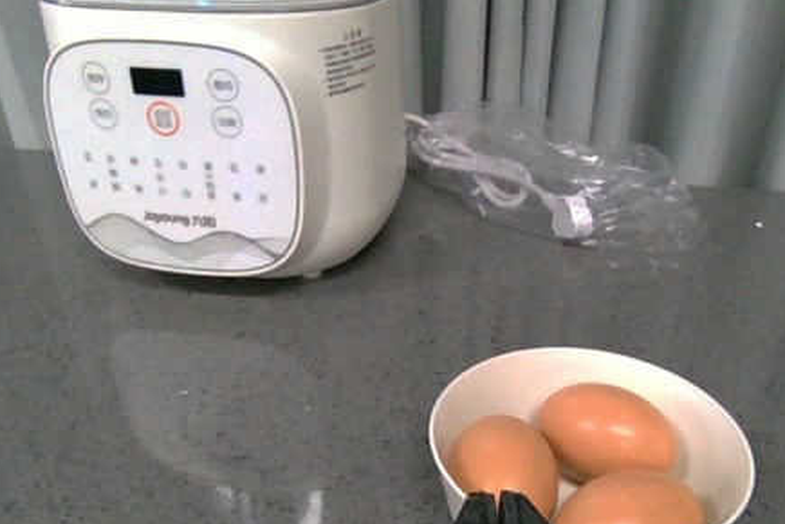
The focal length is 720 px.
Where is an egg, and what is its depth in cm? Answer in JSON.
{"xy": [500, 452], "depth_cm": 26.5}
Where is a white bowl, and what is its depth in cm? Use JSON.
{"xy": [509, 383], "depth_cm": 30.8}
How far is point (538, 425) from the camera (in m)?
0.305
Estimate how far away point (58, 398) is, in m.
0.360
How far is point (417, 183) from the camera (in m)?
0.641
